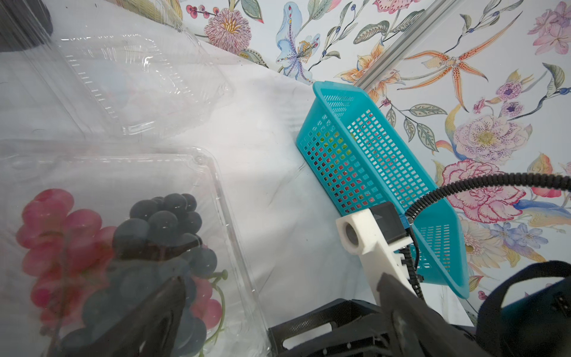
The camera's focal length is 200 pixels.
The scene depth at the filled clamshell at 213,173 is 24.7 cm.
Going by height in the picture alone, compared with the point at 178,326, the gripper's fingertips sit higher.
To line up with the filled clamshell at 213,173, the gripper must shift left.
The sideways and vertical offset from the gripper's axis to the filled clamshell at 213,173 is 8.6 cm to the left and 2.3 cm down.
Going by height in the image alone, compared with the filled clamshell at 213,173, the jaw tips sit lower.
